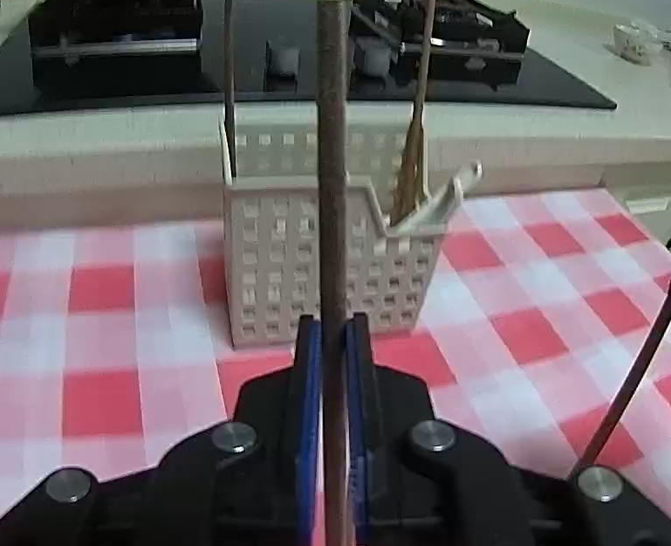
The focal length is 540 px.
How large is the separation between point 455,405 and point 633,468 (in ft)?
0.48

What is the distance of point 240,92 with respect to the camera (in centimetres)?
49.6

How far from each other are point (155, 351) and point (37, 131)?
0.725 feet

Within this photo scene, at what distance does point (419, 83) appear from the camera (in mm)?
364

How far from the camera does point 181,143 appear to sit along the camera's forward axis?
41.7 centimetres

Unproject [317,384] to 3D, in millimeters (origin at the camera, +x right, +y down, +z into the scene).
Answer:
(-3, 21, 101)

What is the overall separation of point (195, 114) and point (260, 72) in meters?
0.12

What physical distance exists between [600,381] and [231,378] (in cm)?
29.2

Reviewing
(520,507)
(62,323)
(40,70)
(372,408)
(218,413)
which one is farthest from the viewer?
(40,70)

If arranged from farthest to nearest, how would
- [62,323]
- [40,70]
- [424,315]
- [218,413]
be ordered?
[40,70] > [424,315] > [62,323] > [218,413]

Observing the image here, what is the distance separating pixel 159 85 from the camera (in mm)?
491

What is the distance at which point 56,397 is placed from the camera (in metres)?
0.33

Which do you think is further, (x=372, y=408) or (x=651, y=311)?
(x=651, y=311)

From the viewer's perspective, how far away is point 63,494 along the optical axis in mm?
67

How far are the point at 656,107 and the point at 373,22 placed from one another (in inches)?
18.07

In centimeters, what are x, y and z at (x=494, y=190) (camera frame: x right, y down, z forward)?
(18.1, -9.1, 58.9)

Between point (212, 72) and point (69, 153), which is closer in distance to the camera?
point (69, 153)

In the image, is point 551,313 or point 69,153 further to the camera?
point 551,313

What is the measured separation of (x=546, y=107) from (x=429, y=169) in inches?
8.28

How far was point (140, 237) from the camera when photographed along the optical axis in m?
0.47

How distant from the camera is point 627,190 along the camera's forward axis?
683 millimetres

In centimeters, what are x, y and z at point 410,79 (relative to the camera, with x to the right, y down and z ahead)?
(8.6, -21.7, 58.0)

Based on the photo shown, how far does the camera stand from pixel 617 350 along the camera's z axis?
429mm
